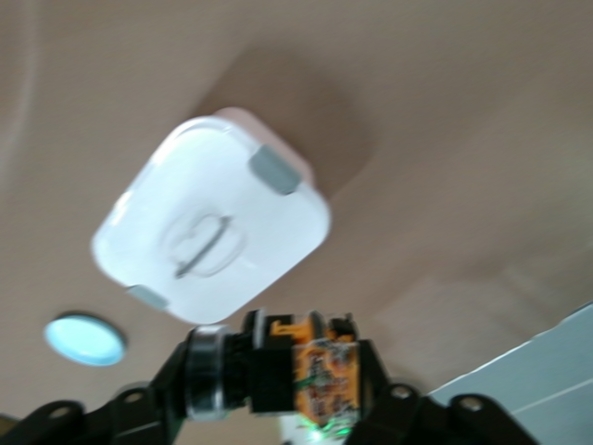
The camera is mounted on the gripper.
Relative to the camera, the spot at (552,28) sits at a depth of 0.46 m.
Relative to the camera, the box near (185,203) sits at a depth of 0.47 m.
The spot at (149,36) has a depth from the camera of 0.50 m.
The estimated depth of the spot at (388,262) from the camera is 0.70 m.
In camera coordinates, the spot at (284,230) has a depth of 0.48 m.
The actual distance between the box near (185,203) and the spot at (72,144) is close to 0.29 m.
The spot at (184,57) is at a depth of 0.51 m.
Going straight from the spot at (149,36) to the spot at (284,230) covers 0.33 m.
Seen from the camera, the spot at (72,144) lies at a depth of 0.60 m.
